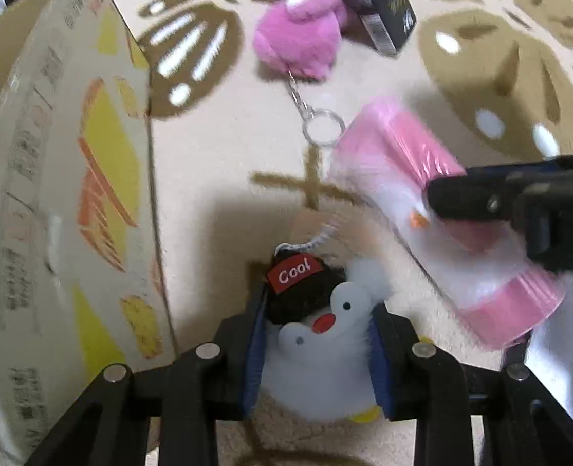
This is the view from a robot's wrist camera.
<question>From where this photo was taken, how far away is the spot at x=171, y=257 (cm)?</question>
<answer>16.9 centimeters.</answer>
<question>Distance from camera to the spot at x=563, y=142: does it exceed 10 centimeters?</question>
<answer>Yes</answer>
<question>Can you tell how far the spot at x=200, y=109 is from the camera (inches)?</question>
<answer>Depth: 7.7 inches.</answer>
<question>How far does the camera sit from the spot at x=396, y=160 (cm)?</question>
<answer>The spot at x=396, y=160 sits about 13.9 centimeters away.</answer>
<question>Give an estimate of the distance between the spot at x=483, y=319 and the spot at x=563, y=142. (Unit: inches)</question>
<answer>Around 6.2 inches.</answer>
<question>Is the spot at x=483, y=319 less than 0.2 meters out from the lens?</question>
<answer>Yes</answer>
